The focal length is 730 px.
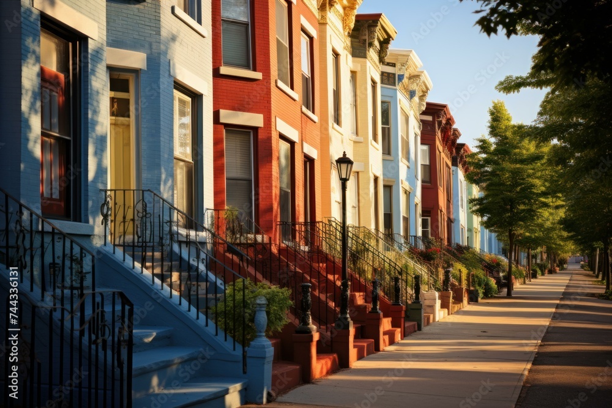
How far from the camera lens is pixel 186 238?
11383 mm

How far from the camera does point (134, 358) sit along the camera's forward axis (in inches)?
310

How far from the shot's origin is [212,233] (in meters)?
10.2

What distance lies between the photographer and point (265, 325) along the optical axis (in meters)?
8.86

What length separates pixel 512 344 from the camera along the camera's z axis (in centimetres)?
1548

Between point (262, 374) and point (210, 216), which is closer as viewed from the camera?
point (262, 374)

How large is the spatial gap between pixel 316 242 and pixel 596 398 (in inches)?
348

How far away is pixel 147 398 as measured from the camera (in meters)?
7.50

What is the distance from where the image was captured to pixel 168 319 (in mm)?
9133

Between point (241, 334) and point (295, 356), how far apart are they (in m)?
1.38

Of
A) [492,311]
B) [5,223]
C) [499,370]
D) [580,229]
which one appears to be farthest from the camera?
[580,229]

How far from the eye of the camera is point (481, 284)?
105 feet

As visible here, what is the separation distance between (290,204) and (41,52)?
8574 millimetres

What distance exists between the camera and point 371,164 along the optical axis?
77.0 ft

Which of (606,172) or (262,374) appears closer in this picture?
(262,374)

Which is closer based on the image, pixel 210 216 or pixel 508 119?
pixel 210 216

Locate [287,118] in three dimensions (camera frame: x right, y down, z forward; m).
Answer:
(-0.40, -1.91, 16.27)

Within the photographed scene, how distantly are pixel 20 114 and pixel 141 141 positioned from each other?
3.18m

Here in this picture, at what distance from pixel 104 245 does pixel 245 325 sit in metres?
2.24

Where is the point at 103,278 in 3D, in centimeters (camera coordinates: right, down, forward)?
(-263, 97, 947)

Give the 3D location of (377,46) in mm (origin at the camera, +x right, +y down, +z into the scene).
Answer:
(2399, -5313, 24516)

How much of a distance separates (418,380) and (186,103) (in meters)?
6.12

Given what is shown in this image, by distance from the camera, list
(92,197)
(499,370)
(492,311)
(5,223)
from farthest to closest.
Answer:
(492,311) → (499,370) → (92,197) → (5,223)
